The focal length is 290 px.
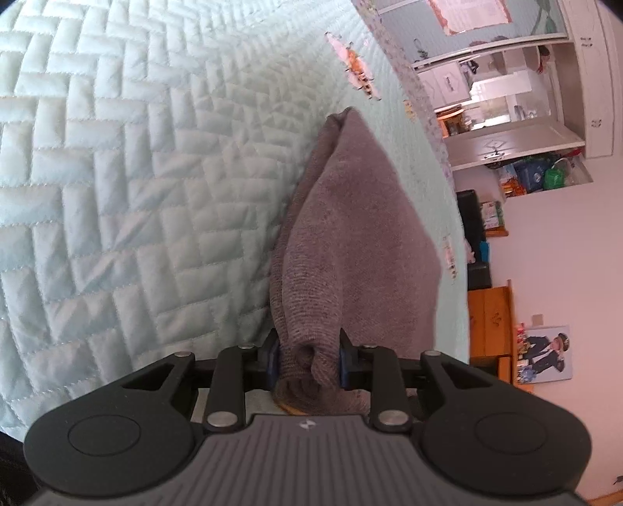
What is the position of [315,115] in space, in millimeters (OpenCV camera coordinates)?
(11, -161, 286)

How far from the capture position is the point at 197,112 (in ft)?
0.513

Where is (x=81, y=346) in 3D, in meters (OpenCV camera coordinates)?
(-0.091, 0.033, 0.088)

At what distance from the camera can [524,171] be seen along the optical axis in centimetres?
208.1

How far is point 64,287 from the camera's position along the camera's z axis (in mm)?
86

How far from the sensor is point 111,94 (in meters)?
0.107

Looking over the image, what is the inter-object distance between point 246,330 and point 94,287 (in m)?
0.089

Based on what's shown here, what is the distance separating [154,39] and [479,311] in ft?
5.280

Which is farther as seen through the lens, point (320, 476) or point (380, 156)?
point (380, 156)

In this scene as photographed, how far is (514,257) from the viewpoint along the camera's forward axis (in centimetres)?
179.5

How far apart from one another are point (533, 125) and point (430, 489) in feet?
10.707

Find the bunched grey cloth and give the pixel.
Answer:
(350,233)

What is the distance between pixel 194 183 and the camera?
15.0cm

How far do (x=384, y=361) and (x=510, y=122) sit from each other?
3305 millimetres

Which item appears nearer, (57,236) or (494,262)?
(57,236)

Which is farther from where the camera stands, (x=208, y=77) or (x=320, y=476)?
(x=208, y=77)

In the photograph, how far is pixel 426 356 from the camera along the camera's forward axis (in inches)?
3.60

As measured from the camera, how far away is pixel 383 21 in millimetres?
1598
